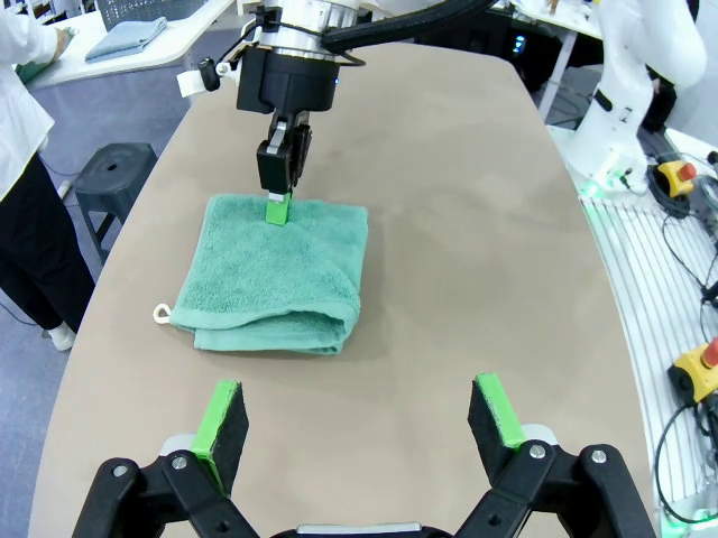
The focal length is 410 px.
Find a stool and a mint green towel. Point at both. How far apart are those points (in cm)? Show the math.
Stool: at (113, 173), depth ≈ 117.0 cm
Mint green towel: at (282, 275), depth ≈ 39.8 cm
Gap in the image plane ≈ 82.0 cm
Depth gap = 117.0 - 39.8 = 77.2 cm
Total distance = √(gap in the image plane² + depth gap²) = √(82.0² + 77.2²) = 112.6 cm
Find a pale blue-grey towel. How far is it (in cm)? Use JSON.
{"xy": [127, 38], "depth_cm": 75.7}
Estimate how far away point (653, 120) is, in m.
2.267
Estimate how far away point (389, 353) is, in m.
0.370
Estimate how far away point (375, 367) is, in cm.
36.2
